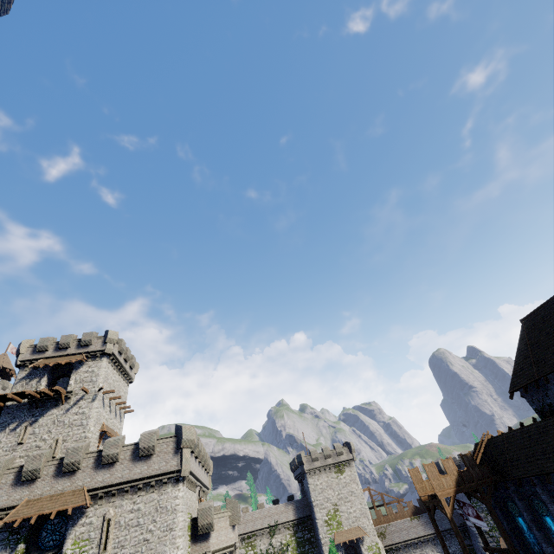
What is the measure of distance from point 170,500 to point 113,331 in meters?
23.0

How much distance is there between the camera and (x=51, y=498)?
877 inches

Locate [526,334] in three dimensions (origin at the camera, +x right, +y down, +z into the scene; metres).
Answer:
(24.19, 5.58, 26.83)

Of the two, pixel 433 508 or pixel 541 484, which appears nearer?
pixel 541 484

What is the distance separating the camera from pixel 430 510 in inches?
990

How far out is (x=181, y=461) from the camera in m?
24.7

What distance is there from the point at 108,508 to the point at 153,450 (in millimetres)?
4818

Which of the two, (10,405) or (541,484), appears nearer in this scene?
(541,484)

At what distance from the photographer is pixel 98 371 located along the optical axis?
115 ft

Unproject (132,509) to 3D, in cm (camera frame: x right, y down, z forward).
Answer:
(-1186, 1901, 2266)

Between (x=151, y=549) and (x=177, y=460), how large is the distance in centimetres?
578

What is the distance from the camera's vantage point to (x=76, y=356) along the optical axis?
117 feet

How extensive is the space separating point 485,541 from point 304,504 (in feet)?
116

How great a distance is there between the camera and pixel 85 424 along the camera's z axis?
102ft

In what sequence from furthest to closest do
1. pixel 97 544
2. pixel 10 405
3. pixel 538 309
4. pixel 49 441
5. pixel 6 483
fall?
pixel 10 405 → pixel 49 441 → pixel 538 309 → pixel 6 483 → pixel 97 544

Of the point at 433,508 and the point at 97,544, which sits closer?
the point at 97,544

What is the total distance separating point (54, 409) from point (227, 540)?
23.6 metres

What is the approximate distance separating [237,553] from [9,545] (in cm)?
1892

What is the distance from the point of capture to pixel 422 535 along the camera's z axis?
47.8 m

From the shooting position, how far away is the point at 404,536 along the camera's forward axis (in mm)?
48125

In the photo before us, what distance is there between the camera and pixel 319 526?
47.2 meters

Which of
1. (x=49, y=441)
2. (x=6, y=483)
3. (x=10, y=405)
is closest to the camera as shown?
(x=6, y=483)

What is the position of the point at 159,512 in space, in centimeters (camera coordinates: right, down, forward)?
(-960, 1931, 2267)
